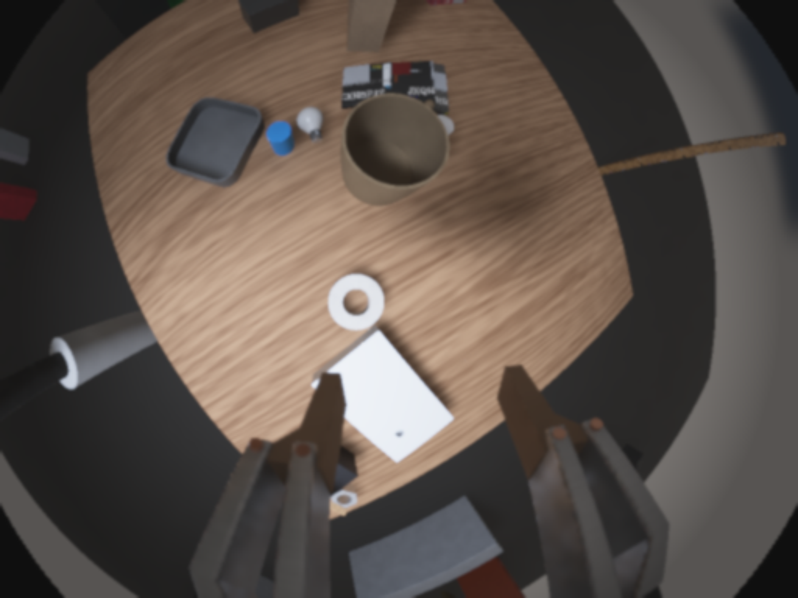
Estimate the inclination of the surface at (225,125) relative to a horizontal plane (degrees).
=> approx. 0°
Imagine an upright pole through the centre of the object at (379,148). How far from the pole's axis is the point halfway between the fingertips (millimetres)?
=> approx. 164 mm
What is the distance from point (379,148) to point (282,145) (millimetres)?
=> approx. 118 mm
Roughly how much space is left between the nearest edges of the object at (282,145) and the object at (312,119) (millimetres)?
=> approx. 13 mm
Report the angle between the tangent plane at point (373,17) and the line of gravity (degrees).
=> approx. 0°
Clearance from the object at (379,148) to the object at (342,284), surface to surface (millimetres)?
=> approx. 83 mm
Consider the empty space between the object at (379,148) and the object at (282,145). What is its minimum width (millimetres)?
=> approx. 62 mm
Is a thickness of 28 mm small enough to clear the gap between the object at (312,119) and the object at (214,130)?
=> yes
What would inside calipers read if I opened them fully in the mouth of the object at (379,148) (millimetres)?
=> approx. 94 mm
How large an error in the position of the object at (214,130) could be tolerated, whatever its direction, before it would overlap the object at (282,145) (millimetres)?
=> approx. 21 mm
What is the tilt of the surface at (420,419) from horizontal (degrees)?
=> approx. 0°
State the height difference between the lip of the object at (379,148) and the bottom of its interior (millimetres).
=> approx. 99 mm
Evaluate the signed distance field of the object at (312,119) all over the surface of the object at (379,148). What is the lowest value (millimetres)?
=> approx. 32 mm
